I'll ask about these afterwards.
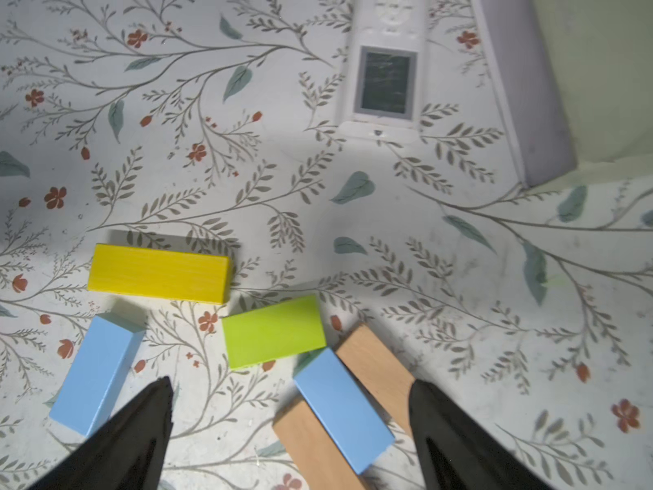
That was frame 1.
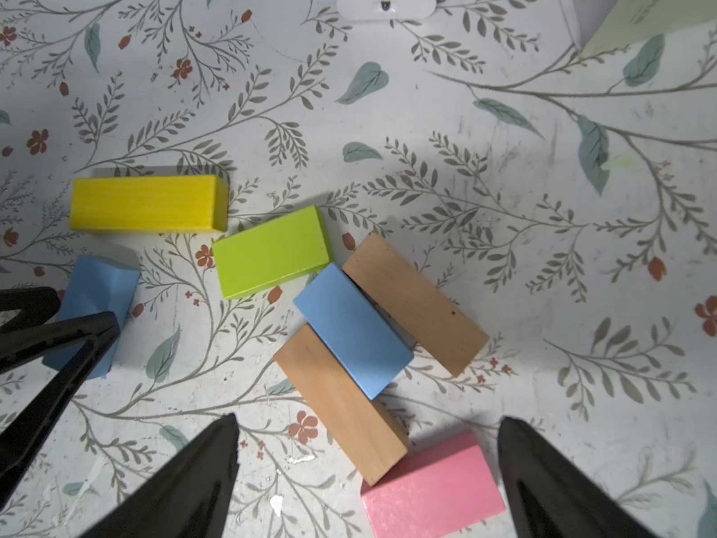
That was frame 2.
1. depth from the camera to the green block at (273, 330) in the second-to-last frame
0.167 meters.
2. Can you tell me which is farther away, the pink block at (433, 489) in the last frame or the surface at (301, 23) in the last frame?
It would be the surface at (301, 23) in the last frame.
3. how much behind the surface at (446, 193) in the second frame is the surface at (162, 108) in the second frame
Looks like 0.032 meters.
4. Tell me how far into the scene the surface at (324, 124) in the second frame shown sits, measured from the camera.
About 0.177 meters.
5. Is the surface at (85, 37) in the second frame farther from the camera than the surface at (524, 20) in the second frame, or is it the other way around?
It's the surface at (85, 37) in the second frame.
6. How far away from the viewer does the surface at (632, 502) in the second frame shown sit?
Its depth is about 0.138 meters.
